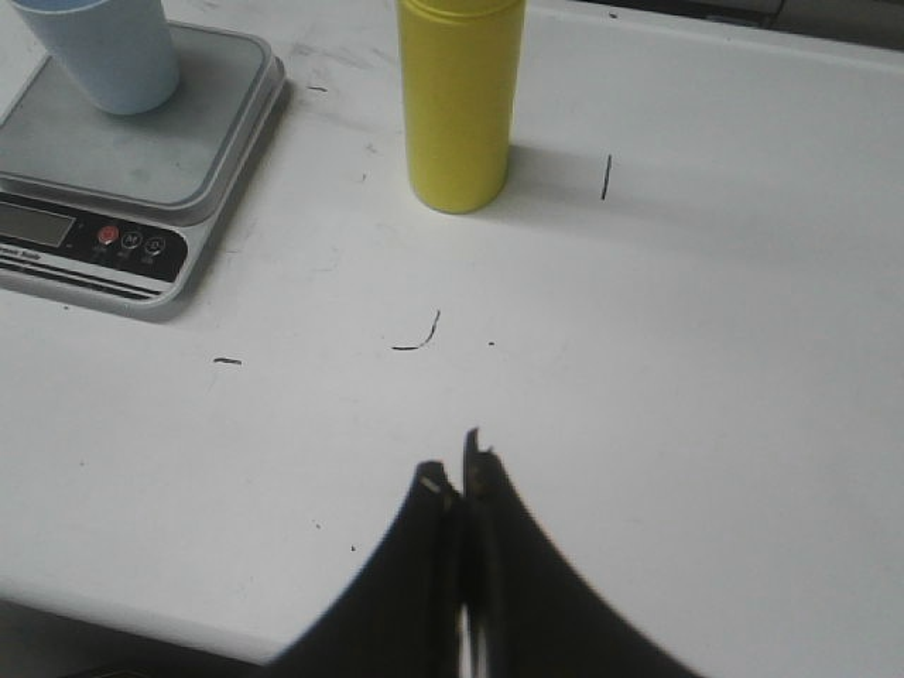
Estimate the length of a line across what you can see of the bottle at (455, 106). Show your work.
Real size ≈ 5.8 cm
Opposite edges: (404, 106), (512, 106)
Size in the image = 512 − 404 = 108 px
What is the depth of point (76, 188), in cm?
40.2
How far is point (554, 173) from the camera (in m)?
0.46
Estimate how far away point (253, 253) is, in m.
0.42
